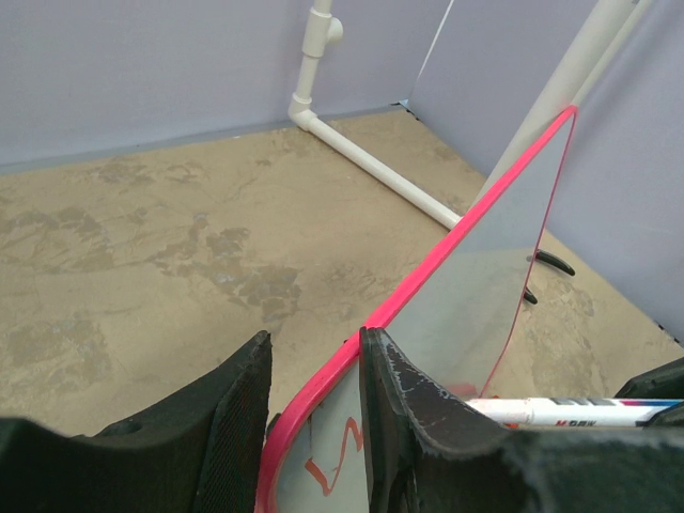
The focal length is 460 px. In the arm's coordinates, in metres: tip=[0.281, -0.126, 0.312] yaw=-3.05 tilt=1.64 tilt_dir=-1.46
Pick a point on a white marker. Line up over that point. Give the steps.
White marker: pixel (593, 414)
Going straight down, the gripper lands: below the picture
Gap right in the picture: about 0.107 m
Gap up in the picture: about -0.009 m (measured in the arm's xy plane; from this camera angle, the point appears above the landing spot)
Picture right, in the arm's axes = (cos(yaw), sin(yaw)) = (cos(-3.05), sin(-3.05)) = (-0.996, -0.091)
Picture up, in the arm's axes = (-sin(yaw), cos(yaw)) = (0.091, -0.996)
Move = gap right * picture right + gap up * picture up = 0.107 * (-0.996, -0.091) + (-0.009) * (0.091, -0.996) = (-0.107, -0.001) m
New position = tip + move = (0.281, -0.126) + (-0.107, -0.001) = (0.174, -0.127) m
Distance to move = sqrt((-0.107)^2 + (-0.001)^2) = 0.107 m
Lined up before the move (within 0.02 m)? 0.107 >= 0.02, so no
